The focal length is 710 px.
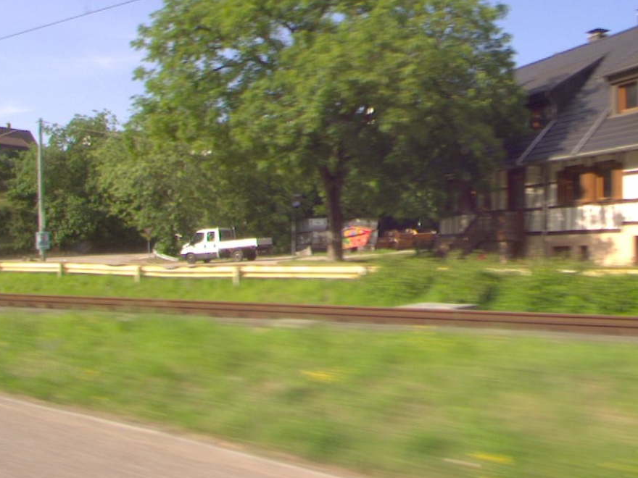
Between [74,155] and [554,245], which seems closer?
[554,245]

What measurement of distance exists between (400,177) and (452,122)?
110 inches

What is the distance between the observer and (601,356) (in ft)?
16.7

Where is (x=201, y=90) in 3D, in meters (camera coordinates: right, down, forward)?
(-4.25, -5.27, 27.10)

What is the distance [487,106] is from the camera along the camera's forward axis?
76.5 ft

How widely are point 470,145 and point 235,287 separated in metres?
9.33

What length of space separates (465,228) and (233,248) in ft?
65.3

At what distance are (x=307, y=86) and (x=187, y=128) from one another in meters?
8.12

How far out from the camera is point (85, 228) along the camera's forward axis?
78.7 metres

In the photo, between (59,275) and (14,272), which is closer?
(59,275)

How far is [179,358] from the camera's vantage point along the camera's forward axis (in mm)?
6584

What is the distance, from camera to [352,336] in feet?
20.8

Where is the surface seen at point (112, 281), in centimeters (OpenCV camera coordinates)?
(-595, 120, 2182)

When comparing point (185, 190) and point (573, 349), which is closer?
point (573, 349)

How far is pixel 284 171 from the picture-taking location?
2895 cm

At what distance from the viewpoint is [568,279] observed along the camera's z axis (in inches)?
509

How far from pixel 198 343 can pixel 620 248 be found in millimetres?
18882

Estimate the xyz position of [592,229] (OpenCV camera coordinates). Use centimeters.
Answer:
(944, -33, 2362)

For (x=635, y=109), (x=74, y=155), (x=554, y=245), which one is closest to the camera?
(x=635, y=109)

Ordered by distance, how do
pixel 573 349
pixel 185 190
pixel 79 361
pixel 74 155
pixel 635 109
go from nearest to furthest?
pixel 573 349 → pixel 79 361 → pixel 635 109 → pixel 185 190 → pixel 74 155

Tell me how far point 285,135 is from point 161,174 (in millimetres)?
35463

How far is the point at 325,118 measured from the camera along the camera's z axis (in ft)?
84.9

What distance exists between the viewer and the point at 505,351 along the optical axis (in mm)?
5307
